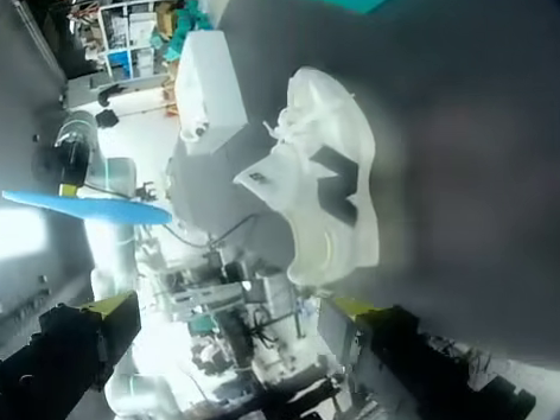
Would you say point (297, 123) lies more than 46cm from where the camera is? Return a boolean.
false
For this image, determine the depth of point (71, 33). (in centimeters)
around 256.2cm
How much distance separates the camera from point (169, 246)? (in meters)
around 4.041m
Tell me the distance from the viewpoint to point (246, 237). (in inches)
around 32.6in
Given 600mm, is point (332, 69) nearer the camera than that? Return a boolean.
true
